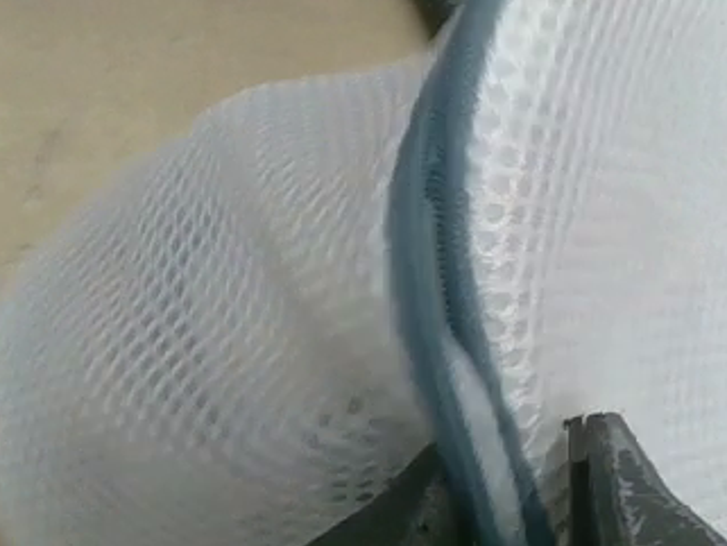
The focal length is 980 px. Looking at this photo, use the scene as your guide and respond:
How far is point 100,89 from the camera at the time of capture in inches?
12.60

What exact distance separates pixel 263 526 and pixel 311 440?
16 millimetres

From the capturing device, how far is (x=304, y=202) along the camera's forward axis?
15.3cm

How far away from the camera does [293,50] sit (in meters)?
0.354

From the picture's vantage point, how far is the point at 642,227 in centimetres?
16.0

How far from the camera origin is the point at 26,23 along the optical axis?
1.029 ft

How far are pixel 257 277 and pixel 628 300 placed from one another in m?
0.060

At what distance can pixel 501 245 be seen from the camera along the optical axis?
0.130m

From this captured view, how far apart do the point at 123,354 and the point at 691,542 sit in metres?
0.102

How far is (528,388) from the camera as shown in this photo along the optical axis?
13.3 centimetres

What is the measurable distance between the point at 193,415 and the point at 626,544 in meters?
0.083

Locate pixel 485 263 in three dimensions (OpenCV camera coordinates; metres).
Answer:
(0.016, -0.001, 0.127)

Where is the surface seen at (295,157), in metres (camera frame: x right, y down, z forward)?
(-0.010, -0.018, 0.162)

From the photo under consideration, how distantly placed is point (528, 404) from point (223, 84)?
0.761 ft

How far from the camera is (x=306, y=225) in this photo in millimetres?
151

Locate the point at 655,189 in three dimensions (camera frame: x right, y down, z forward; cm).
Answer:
(5.0, -1.4, 16.1)

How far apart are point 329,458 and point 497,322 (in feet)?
0.113

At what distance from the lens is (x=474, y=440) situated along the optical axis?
124mm
